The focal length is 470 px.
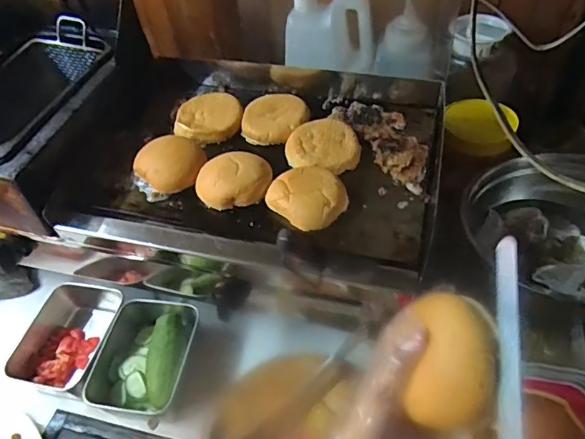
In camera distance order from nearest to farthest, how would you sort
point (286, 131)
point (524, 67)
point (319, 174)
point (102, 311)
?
point (319, 174)
point (286, 131)
point (102, 311)
point (524, 67)

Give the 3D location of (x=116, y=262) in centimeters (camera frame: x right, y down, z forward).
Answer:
(-27.3, 6.6, 73.1)

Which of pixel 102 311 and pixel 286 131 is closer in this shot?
pixel 286 131

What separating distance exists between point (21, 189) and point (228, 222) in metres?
0.221

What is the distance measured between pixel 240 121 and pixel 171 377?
33.3 cm

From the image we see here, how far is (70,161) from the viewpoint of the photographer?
578mm

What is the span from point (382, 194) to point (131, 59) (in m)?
0.389

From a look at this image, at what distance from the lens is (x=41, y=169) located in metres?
0.528

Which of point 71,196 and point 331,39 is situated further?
point 331,39

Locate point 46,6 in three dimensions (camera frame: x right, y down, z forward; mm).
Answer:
(-365, -316, 703)

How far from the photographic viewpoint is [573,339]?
0.573 m

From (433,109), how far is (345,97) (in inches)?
4.78

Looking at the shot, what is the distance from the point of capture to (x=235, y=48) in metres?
0.817

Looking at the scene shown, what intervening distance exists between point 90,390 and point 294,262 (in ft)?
0.901

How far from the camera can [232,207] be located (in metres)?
0.546

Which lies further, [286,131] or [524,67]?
[524,67]

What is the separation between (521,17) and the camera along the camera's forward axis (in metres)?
0.684

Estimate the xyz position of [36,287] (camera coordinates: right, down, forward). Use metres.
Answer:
(-0.375, 0.100, 0.694)

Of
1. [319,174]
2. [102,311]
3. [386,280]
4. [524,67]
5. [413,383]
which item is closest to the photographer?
[413,383]

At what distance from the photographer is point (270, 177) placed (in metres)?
0.557

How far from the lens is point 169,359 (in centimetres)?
53.7

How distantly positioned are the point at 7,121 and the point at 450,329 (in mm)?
666

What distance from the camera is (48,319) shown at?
618mm
